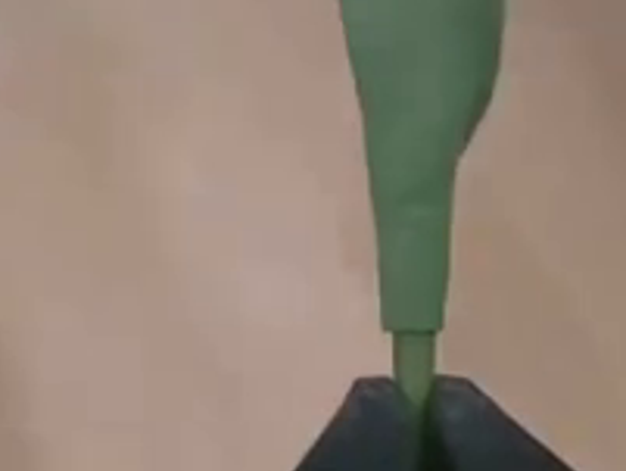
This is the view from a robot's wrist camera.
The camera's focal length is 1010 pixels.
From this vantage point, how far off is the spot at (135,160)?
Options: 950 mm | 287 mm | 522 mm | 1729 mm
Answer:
287 mm
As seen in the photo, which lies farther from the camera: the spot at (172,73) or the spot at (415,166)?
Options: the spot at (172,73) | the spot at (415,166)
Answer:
the spot at (172,73)
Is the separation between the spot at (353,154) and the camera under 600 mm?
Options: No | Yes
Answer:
Yes
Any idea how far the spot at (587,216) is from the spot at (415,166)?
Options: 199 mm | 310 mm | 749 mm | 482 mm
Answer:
199 mm
